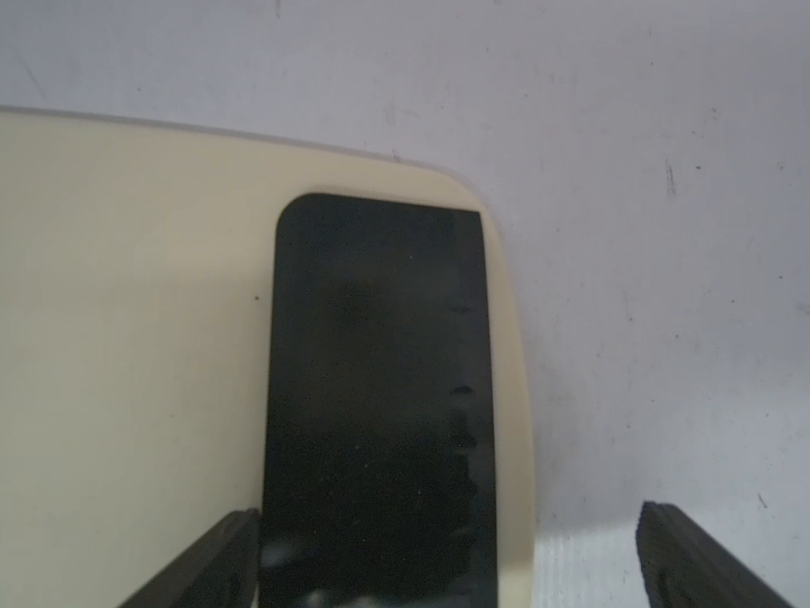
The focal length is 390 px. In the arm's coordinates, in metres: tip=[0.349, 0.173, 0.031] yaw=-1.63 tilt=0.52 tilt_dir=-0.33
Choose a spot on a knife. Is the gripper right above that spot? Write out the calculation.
Knife: pixel (374, 387)
Spot straight below the gripper: (420, 502)
Error right in the picture ≈ -0.013 m
Error up in the picture ≈ 0.027 m
Picture right, in the arm's axes = (cos(yaw), sin(yaw)) = (cos(-1.63), sin(-1.63)) = (-0.059, -0.998)
Picture up, in the arm's axes = (-sin(yaw), cos(yaw)) = (0.998, -0.059)
Move = error right × picture right + error up × picture up = -0.013 × (-0.059, -0.998) + 0.027 × (0.998, -0.059) = (0.028, 0.011) m
New position = tip + move = (0.349, 0.173) + (0.028, 0.011) = (0.377, 0.184) m
Length of the move = √(0.028² + 0.011²) = 0.030 m
Lined up (within 0.02 m)? 0.030 ≥ 0.02, so no
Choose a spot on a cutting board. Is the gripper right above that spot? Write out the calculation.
Cutting board: pixel (50, 326)
Spot straight below the gripper: (420, 502)
Error right in the picture ≈ -0.093 m
Error up in the picture ≈ 0.042 m
Picture right, in the arm's axes = (cos(yaw), sin(yaw)) = (cos(-1.63), sin(-1.63)) = (-0.059, -0.998)
Picture up, in the arm's axes = (-sin(yaw), cos(yaw)) = (0.998, -0.059)
Move = error right × picture right + error up × picture up = -0.093 × (-0.059, -0.998) + 0.042 × (0.998, -0.059) = (0.047, 0.090) m
New position = tip + move = (0.349, 0.173) + (0.047, 0.090) = (0.396, 0.263) m
Length of the move = √(0.047² + 0.090²) = 0.102 m
Lined up (within 0.02 m)? 0.102 ≥ 0.02, so no
